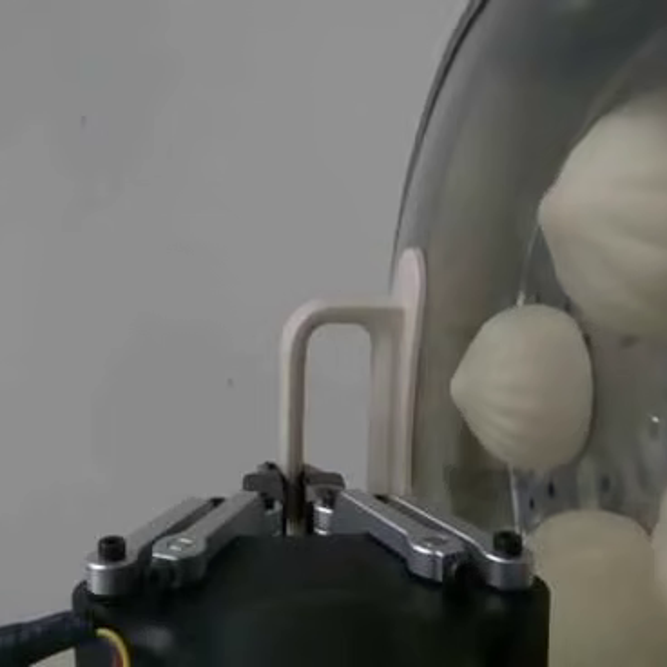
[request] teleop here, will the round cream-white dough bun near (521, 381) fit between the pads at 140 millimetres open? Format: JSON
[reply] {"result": true}
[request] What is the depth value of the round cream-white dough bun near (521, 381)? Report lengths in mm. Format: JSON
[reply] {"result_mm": 259}
